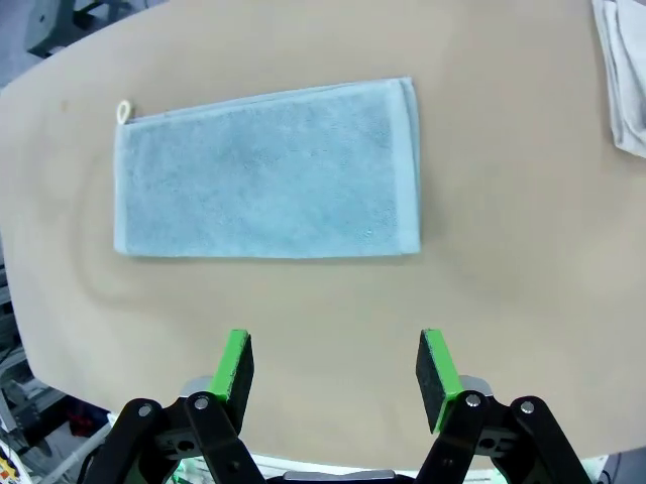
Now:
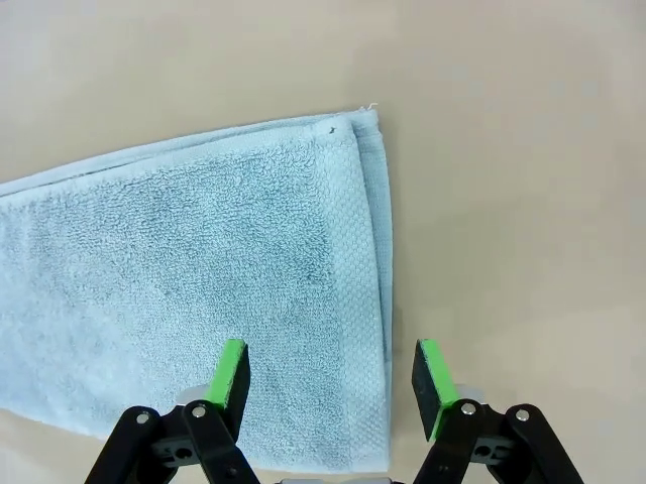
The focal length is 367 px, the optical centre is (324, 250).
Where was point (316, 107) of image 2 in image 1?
[387, 76]
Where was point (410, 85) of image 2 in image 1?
[427, 68]
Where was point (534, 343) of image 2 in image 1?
[494, 189]
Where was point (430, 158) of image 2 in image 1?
[435, 98]
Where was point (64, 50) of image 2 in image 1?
[253, 39]
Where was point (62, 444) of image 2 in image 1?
[196, 284]
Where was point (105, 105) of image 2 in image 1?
[283, 69]
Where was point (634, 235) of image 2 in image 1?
[548, 138]
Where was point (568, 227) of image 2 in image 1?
[505, 130]
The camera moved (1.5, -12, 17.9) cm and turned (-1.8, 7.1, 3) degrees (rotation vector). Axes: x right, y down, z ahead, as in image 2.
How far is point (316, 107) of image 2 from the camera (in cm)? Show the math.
Same point in image 1: (387, 76)
Lens distortion: too large to triangulate
Depth ≈ 14.2 cm
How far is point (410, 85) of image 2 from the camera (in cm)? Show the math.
Same point in image 1: (427, 68)
Lens distortion: too large to triangulate
Depth ≈ 13.6 cm
